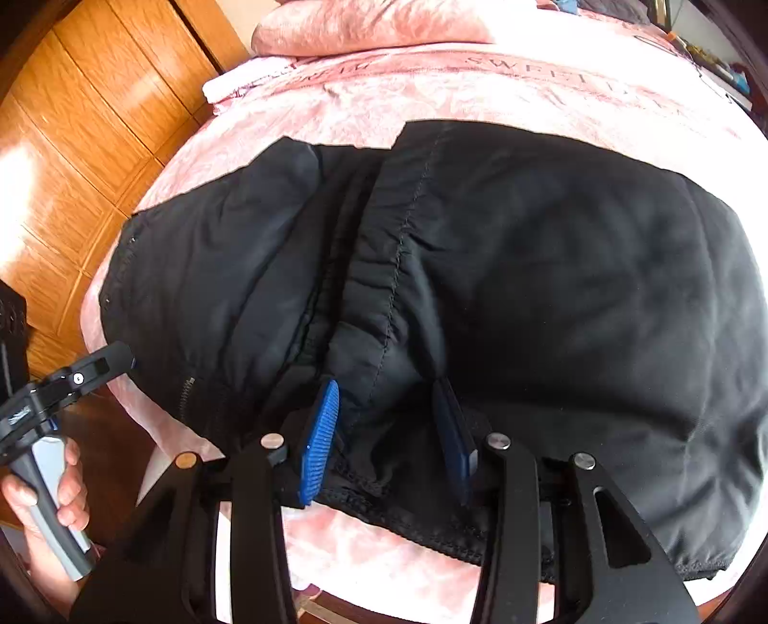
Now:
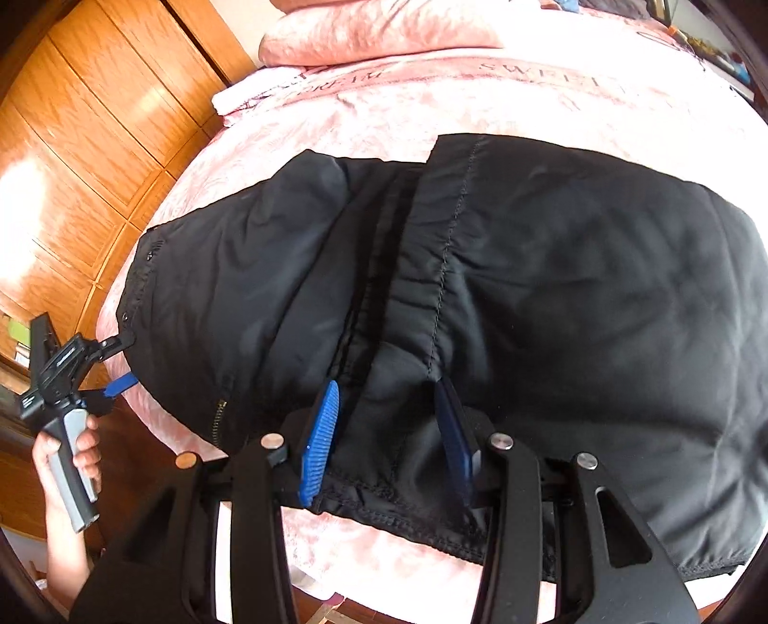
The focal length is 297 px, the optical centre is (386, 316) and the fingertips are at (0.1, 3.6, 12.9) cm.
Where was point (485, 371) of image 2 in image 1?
[440, 352]
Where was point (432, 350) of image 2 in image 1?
[388, 330]
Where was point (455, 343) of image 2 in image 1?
[410, 323]
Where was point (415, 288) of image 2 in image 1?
[372, 269]
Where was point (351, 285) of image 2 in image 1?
[315, 266]
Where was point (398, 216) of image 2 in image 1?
[361, 199]
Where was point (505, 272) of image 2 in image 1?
[461, 254]
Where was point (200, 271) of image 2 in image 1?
[177, 254]
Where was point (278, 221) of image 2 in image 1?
[253, 205]
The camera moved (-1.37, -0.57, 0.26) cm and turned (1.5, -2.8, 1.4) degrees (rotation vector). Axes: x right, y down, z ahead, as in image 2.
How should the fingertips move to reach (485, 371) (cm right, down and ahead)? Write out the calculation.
Same point in image 1: (440, 352)
Lens distortion: too large to triangulate
Depth by eye: about 11.5 cm
Right of the camera: about 4.1 cm
Down from the camera: about 2.3 cm
From the fingertips = (right, down, depth) - fingertips = (4.1, 2.3, 11.5) - (0.1, 3.6, 12.9) = (4.0, -1.3, -1.4) cm
Between the fingers? maybe
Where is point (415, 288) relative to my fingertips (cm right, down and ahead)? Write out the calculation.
Same point in image 1: (372, 269)
Lens distortion: small
With the camera's turn undone = (372, 269) rotated by (-1.5, 2.8, -1.4) degrees = (386, 277)
Disparity in x = 386 - 415 = -29 px
Pixels from centre = 386 - 386 = 0 px
Depth = (focal length * move right - pixels from centre * move ahead) / disparity = (297 * (-1.37) - 0 * 0.26) / (-29) = (-406.89 - 0) / (-29) = -406.89 / (-29) = 14.0 cm
Right of the camera = (x - centre x) * depth / focal length = (415 - 386) * 14.0 / 297 = 1.4 cm
Down from the camera = (y - centre y) * depth / focal length = (288 - 316) * 14.0 / 297 = -1.3 cm
From the fingertips = (right, down, depth) - fingertips = (1.4, -1.3, 14.0) - (0.1, 3.6, 12.9) = (1.3, -4.9, 1.1) cm
Between the fingers? no
